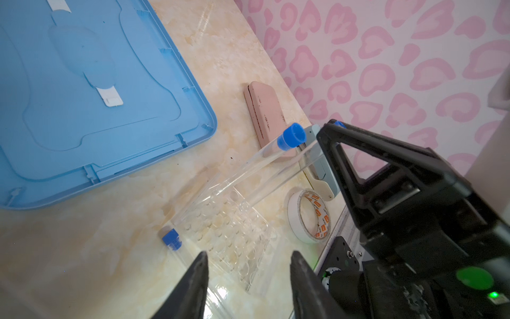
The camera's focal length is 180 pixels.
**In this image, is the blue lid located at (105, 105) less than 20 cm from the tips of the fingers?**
No.

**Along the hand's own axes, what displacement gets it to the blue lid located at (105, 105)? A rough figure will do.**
Left by 17 cm / up by 4 cm / forward by 16 cm.

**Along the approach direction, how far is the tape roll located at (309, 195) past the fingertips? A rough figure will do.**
About 23 cm.

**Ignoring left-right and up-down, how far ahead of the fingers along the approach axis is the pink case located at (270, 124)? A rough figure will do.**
About 27 cm.

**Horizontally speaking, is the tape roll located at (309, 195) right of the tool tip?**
Yes.

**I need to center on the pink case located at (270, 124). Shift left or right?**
Right.

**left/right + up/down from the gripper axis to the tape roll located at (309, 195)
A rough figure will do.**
Right by 13 cm / down by 13 cm.

